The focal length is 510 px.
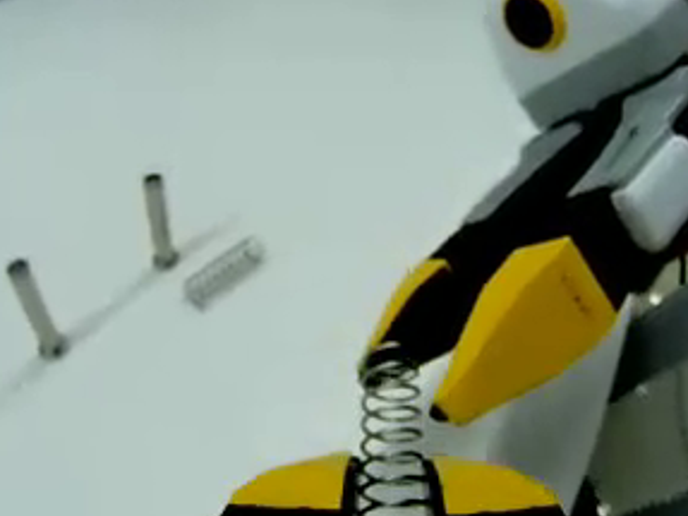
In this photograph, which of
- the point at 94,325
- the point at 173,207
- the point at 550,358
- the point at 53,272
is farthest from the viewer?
the point at 173,207

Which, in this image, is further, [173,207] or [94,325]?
[173,207]

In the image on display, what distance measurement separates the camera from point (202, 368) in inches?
9.34

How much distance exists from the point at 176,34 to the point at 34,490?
590 millimetres

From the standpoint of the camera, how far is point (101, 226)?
306 mm

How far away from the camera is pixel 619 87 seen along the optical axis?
0.504 ft

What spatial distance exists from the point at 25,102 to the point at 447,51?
529 millimetres

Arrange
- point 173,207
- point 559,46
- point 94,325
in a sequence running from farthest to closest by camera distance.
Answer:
point 173,207
point 94,325
point 559,46

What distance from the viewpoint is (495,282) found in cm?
12.4

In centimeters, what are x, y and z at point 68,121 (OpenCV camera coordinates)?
(-25.6, -12.0, 40.7)

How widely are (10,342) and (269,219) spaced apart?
0.589 feet

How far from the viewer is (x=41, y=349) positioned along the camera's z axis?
0.738ft

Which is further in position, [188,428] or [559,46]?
[188,428]

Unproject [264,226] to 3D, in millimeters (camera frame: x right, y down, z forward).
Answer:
(-51, -20, 323)

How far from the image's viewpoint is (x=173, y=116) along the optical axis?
42.5cm

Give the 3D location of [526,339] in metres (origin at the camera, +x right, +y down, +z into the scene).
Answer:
(0.044, 0.020, 0.118)

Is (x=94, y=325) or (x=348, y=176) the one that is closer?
(x=94, y=325)

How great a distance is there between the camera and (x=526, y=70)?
17.8cm

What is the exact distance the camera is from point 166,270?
0.932ft

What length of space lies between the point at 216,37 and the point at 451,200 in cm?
42.4

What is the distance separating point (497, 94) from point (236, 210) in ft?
1.160

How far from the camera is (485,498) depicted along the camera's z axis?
86 millimetres

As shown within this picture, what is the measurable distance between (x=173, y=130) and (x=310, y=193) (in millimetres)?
146
